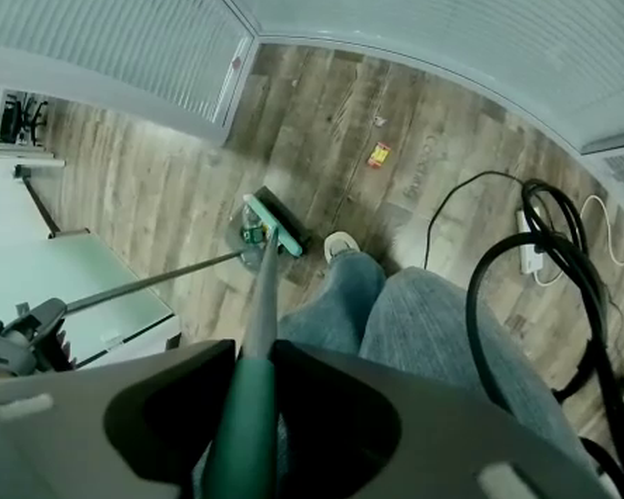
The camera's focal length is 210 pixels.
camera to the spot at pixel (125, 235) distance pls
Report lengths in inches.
~39.2 inches

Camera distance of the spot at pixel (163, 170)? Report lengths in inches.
~33.6 inches

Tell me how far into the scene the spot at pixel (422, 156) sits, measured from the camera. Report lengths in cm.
~65.3 centimetres

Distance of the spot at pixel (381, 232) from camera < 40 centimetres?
No

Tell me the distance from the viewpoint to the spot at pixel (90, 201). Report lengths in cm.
~105.1 centimetres

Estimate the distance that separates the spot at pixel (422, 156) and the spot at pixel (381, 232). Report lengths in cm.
~28.1 centimetres

